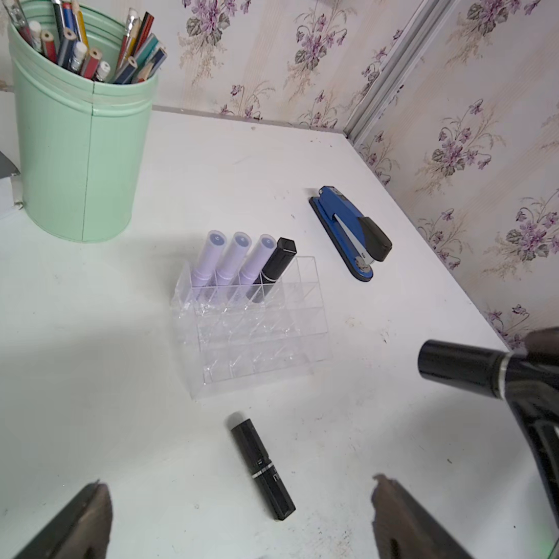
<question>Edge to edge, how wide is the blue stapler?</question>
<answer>Side to side, the width of the blue stapler is about 2.3 inches.</answer>
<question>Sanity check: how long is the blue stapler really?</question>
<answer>The longest side of the blue stapler is approximately 5.3 inches.</answer>
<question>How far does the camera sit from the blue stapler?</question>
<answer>Along the camera's viewing axis, the blue stapler is 19.6 inches out.</answer>
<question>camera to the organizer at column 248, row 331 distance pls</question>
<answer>The z-distance from the camera to the organizer at column 248, row 331 is 14.5 inches.</answer>
